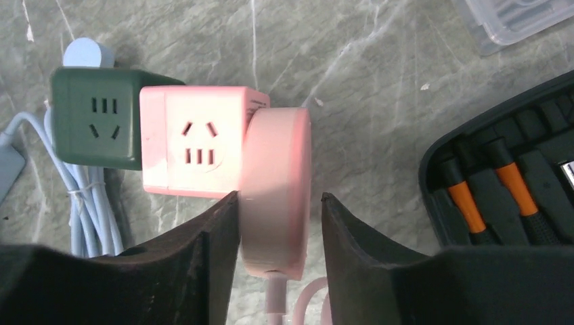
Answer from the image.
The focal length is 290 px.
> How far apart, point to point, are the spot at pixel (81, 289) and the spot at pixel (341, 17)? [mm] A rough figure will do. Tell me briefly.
Best guess: 233 millimetres.
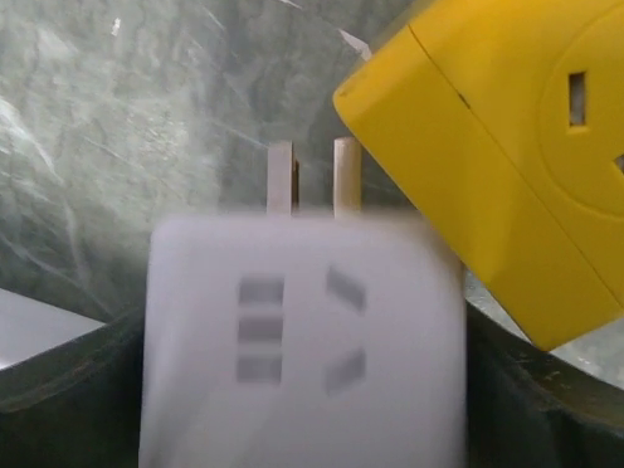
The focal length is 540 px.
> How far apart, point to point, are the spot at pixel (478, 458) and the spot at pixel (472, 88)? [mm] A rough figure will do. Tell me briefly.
Best guess: 66 millimetres.
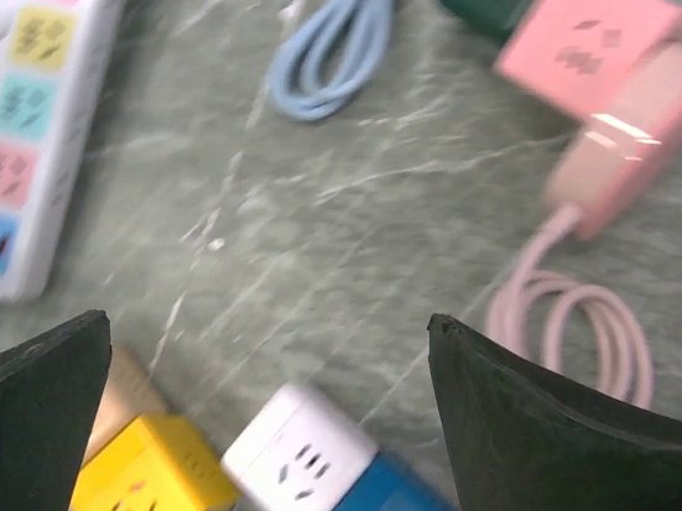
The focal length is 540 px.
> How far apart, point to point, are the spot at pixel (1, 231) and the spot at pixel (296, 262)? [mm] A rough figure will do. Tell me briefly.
Best guess: 178 millimetres.
